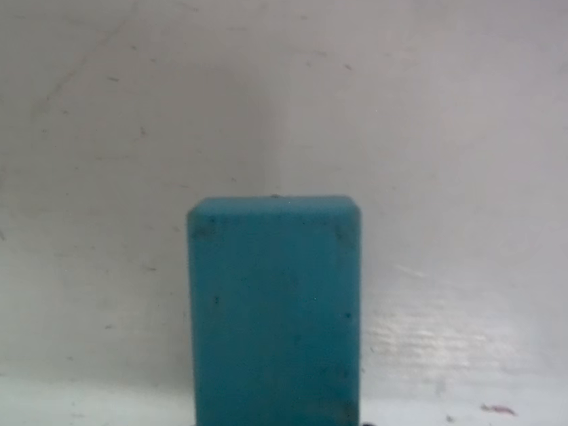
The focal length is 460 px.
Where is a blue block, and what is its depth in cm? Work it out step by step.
Position in the image: (271, 251)
Edge pixels: (196, 401), (357, 401)
Size in pixels = 357 - 196 = 161 px
Physical size ~ 2.8 cm
Distance from the camera = focal length * physical size / size in pixels = 460 * 2.8 / 161 = 8.0 cm
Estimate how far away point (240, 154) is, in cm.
11.3
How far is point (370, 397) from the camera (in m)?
0.125
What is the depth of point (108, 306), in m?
0.119
